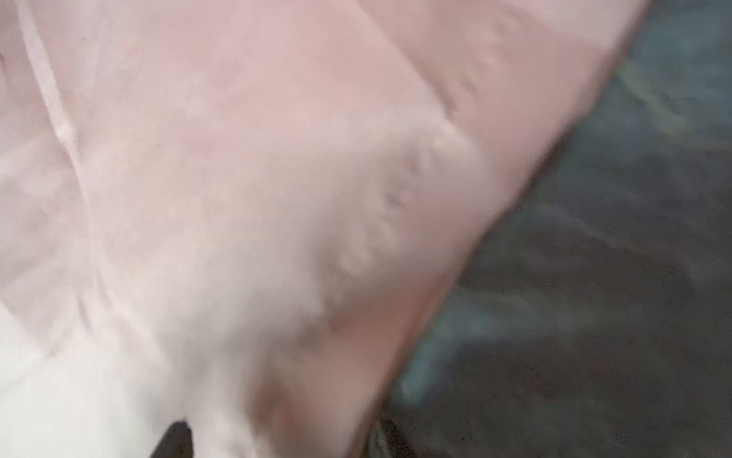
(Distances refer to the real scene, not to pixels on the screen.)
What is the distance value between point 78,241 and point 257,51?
0.207 feet

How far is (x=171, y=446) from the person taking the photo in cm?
8.4

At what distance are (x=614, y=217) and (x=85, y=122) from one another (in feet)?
0.387

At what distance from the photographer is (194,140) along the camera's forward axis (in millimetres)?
104

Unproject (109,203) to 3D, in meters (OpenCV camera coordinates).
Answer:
(-0.063, -0.006, 0.109)

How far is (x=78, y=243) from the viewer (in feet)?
0.363

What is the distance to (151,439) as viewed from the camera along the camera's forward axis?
117 millimetres

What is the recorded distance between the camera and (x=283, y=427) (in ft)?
0.384

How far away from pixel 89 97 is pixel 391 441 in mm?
98

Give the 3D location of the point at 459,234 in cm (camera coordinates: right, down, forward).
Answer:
(1.9, 0.0, 11.0)

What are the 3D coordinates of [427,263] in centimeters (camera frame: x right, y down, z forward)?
(1.2, 0.7, 11.2)

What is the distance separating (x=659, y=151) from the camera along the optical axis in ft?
0.332

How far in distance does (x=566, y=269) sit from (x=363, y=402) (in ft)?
0.166

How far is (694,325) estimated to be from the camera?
0.102m

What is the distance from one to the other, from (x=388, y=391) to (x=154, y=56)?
0.298ft

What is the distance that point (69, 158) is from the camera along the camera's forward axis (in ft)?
0.359

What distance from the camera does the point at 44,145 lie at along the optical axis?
110 millimetres
